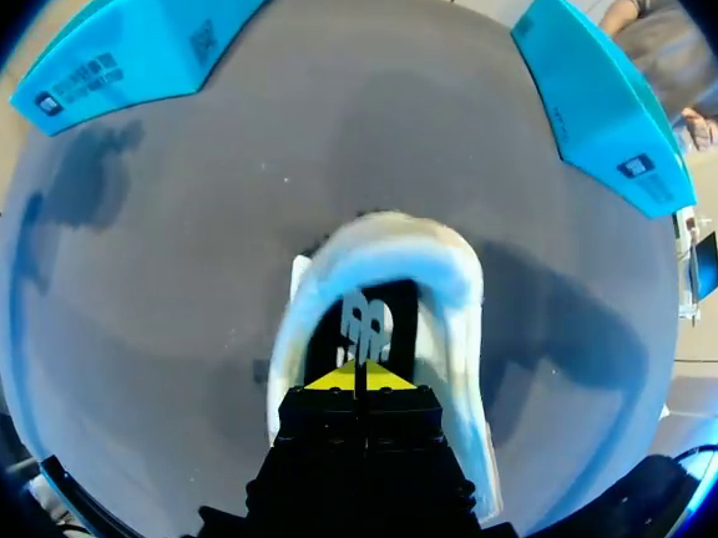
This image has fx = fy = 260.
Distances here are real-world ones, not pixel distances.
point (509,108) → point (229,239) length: 0.315 metres
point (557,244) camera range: 0.209 metres
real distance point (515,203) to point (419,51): 0.203 metres
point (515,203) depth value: 0.206 metres
